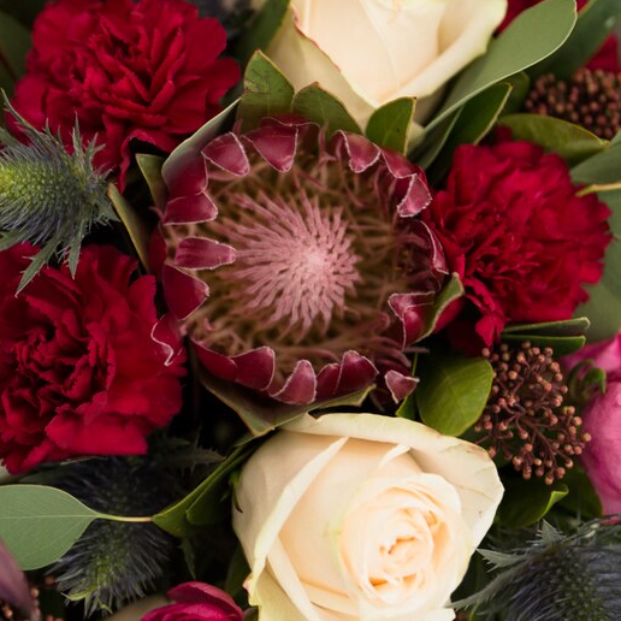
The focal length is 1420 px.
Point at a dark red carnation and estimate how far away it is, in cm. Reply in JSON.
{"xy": [60, 361], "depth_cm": 34.3}
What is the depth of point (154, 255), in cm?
35.7
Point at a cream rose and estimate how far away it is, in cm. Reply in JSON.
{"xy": [385, 7], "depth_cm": 36.7}
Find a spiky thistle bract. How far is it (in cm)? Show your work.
Pixel: (41, 194)
Endpoints: (7, 102), (72, 273)
Size in the image = √((72 - 7)² + (273 - 102)²) = 183 px
Physical size ≈ 4.4 cm
Depth = focal length · physical size / size in the image = 1420 · 4.4 / 183 = 34.1 cm
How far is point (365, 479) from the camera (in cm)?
33.7
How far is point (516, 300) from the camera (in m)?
0.359
